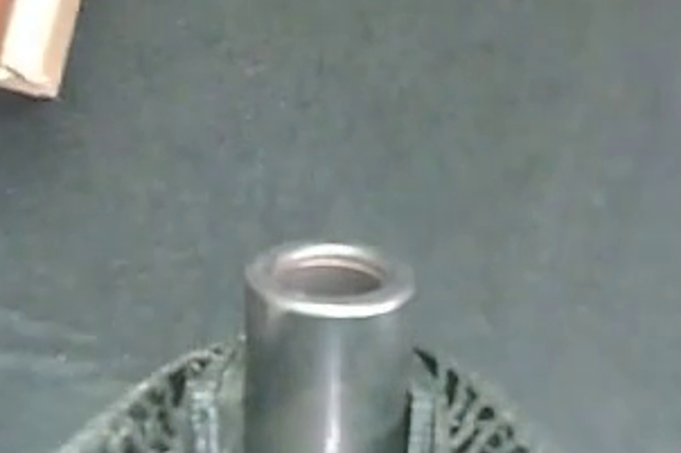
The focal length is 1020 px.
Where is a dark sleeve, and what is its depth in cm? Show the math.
Position in the image: (328, 386)
Edge pixels: (245, 413), (407, 418)
Size in pixels = √((407 - 245)² + (418 - 413)²) = 162 px
Real size ≈ 1.9 cm
Distance from the camera = focal length · real size / size in pixels = 1020 · 1.9 / 162 = 12.0 cm
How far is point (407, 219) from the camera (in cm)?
25.0
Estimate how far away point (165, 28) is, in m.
0.241
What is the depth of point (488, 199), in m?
0.253
